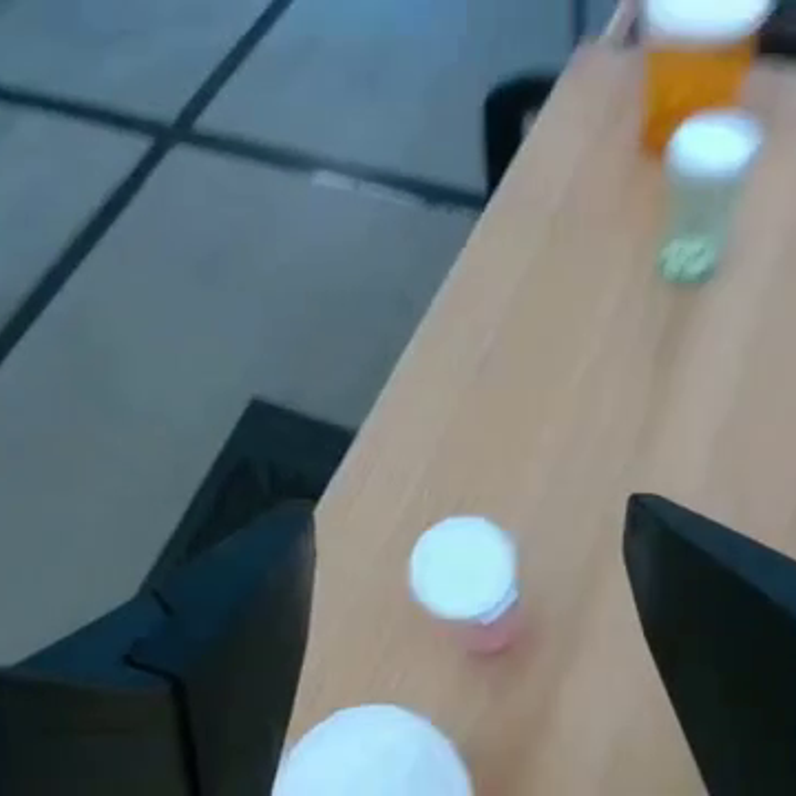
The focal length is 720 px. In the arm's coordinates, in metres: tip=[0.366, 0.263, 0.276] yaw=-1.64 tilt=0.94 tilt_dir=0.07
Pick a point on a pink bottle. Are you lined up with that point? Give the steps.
Pink bottle: at (463, 580)
Going straight down, the gripper lands at: (518, 699)
Gap right in the picture ≈ -0.009 m
Gap up in the picture ≈ 0.017 m
Picture right, in the arm's axes = (cos(yaw), sin(yaw)) = (cos(-1.64), sin(-1.64)) = (-0.069, -0.998)
Picture up, in the arm's axes = (-sin(yaw), cos(yaw)) = (0.998, -0.069)
Move = gap right * picture right + gap up * picture up = -0.009 * (-0.069, -0.998) + 0.017 * (0.998, -0.069) = (0.018, 0.008) m
Target = tip + move = (0.366, 0.263) + (0.018, 0.008) = (0.384, 0.271) m
Distance to move = sqrt(0.018^2 + 0.008^2) = 0.01970 m
Lined up (within 0.02 m)? 0.01970 < 0.02, so yes
